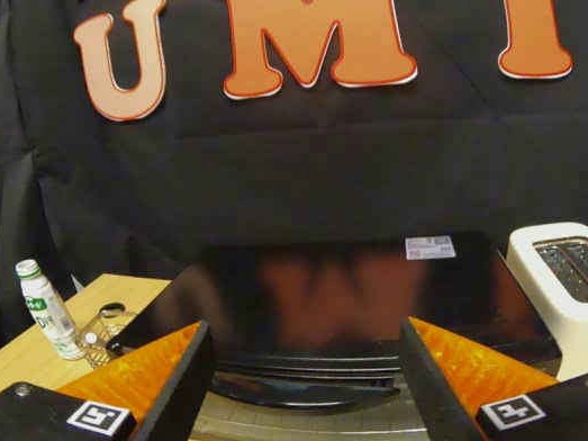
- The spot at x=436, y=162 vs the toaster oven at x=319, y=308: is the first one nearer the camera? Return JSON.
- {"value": false}
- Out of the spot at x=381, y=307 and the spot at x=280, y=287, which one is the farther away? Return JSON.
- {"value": "spot at x=280, y=287"}
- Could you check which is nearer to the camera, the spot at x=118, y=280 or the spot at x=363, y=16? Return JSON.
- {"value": "spot at x=363, y=16"}
